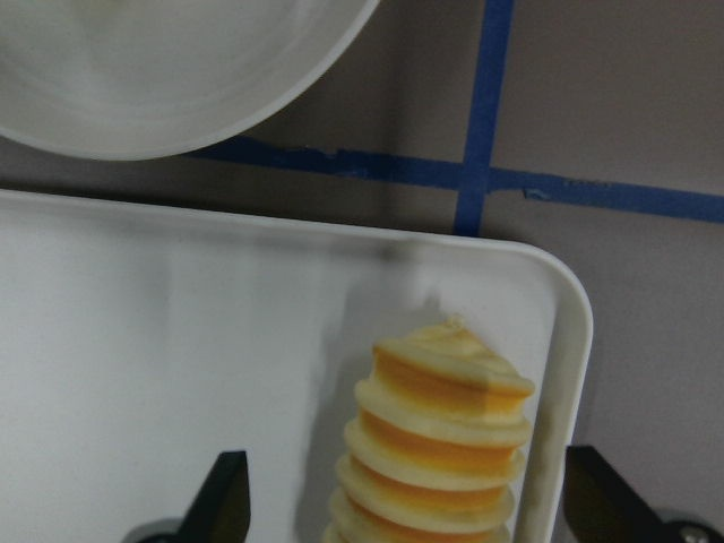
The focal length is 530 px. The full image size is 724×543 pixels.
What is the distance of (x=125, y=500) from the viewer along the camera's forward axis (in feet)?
0.74

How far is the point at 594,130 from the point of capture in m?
0.19

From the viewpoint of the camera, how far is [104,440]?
22.1 cm

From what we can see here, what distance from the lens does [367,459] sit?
0.18m

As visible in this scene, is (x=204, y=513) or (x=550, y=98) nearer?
(x=204, y=513)

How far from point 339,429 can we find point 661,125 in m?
0.17

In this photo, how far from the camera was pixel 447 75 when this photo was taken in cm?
18.8

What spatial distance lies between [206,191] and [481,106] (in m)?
0.11

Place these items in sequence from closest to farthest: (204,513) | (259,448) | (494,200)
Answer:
(204,513)
(494,200)
(259,448)

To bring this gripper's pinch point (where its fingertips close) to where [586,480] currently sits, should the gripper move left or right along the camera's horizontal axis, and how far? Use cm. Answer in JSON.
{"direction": "right", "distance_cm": 4.3}

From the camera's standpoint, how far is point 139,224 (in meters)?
0.20

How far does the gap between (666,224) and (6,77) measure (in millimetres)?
245

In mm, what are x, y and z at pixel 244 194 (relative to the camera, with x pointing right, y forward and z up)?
(-45, 200, 30)

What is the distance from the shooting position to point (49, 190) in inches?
7.99

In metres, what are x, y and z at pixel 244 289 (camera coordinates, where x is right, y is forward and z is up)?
(-0.047, 0.205, -0.007)

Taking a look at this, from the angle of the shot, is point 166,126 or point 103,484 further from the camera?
point 103,484

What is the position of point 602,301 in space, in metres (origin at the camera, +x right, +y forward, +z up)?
(0.092, 0.203, -0.012)

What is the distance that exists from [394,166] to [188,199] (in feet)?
0.26

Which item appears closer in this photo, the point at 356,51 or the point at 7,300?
the point at 356,51

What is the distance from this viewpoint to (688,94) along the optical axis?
0.19 meters

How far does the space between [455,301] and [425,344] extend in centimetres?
2.4

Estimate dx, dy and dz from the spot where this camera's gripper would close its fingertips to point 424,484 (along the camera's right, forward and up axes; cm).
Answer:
(0.8, 1.1, -1.2)

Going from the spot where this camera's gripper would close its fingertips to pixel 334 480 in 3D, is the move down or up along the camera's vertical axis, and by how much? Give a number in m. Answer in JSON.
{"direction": "down", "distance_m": 0.030}

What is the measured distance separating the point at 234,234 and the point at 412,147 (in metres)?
0.07

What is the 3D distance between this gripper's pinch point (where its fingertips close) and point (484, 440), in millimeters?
30

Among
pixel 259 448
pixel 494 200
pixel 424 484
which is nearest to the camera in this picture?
pixel 424 484

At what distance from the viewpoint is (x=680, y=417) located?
210 mm
